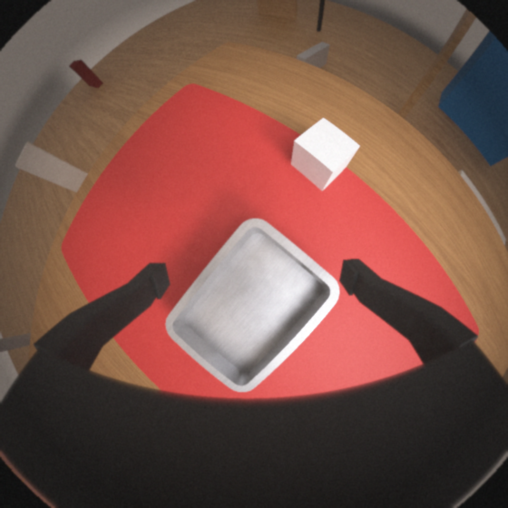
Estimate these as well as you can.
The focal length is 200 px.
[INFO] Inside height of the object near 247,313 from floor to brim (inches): 1
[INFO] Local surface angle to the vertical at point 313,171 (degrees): 0
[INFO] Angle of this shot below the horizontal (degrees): 83
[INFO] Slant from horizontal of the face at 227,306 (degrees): 0
